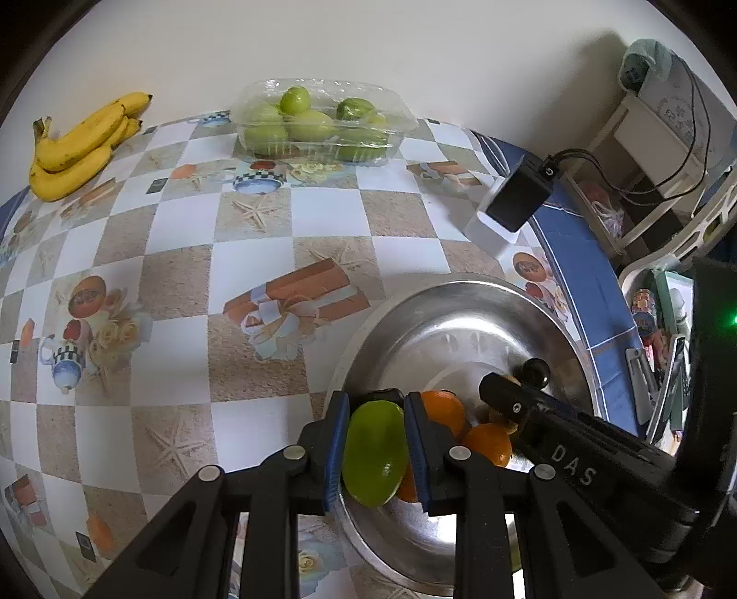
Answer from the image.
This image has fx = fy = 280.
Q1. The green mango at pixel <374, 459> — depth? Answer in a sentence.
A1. It's 12.4 cm away.

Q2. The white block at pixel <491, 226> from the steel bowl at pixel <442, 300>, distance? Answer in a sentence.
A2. The distance is about 10.6 cm.

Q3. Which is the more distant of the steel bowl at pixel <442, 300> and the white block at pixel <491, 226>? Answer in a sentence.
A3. My answer is the white block.

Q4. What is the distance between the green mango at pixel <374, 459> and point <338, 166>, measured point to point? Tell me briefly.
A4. 26.4 cm

